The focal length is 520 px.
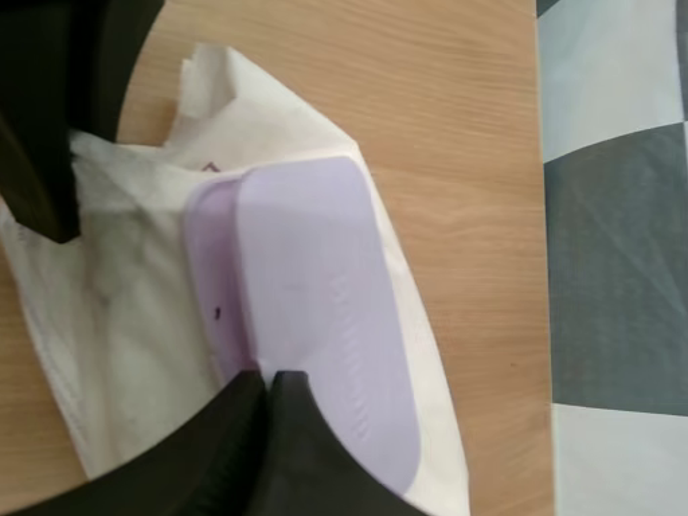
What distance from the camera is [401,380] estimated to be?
0.432 ft

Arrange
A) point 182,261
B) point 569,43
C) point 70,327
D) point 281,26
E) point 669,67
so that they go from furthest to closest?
point 569,43 → point 669,67 → point 281,26 → point 70,327 → point 182,261

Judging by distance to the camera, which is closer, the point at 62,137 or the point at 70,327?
the point at 62,137

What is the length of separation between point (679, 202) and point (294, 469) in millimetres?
288

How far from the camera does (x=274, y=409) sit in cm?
9.6

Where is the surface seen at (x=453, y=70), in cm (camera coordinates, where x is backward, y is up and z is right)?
(-29.8, 10.8, 6.3)

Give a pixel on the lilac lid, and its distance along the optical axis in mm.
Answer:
[321,308], 124 mm

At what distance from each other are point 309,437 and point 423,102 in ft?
0.77

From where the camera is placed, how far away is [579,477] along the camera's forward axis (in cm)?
30.8

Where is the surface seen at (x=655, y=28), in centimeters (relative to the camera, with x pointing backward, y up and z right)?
(-29.4, 12.9, 17.5)

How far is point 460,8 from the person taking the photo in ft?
1.00

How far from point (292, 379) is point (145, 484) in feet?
0.16

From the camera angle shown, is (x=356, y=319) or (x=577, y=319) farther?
(x=577, y=319)

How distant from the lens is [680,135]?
0.28 m

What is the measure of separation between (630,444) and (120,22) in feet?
1.03

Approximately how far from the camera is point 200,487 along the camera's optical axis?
6.3 centimetres

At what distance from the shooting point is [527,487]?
302 millimetres

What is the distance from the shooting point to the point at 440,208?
282mm
